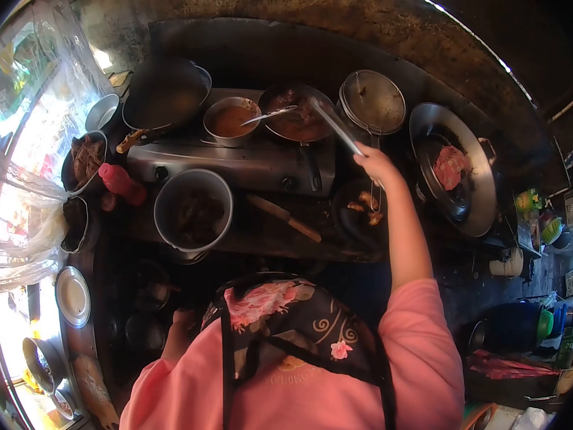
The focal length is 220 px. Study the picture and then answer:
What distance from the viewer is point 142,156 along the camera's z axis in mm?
596

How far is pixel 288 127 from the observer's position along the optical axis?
0.650 metres

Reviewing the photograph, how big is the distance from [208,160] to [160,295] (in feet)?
2.949

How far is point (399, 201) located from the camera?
375 millimetres

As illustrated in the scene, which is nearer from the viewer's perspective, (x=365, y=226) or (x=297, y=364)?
(x=297, y=364)

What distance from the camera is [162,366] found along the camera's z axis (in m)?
0.193

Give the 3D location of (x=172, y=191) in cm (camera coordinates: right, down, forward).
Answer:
(-35.0, -7.3, 61.1)

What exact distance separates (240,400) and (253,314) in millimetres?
134

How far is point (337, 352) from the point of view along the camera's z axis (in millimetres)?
207

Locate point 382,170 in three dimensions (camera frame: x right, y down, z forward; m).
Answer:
(0.187, -0.087, 0.395)

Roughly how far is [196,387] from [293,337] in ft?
0.407

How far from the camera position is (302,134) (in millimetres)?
640

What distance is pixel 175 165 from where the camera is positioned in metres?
0.623

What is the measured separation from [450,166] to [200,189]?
882 mm

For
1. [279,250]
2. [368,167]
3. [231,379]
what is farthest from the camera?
[279,250]

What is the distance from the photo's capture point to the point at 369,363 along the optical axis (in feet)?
0.633

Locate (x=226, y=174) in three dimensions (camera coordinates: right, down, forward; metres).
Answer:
(-0.188, -0.127, 0.673)

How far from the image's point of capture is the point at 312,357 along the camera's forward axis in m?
0.200

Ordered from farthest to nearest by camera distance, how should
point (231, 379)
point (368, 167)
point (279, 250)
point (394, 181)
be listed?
1. point (279, 250)
2. point (368, 167)
3. point (394, 181)
4. point (231, 379)

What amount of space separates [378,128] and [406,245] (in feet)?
1.486

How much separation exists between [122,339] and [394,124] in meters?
1.775

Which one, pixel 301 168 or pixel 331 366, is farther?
pixel 301 168
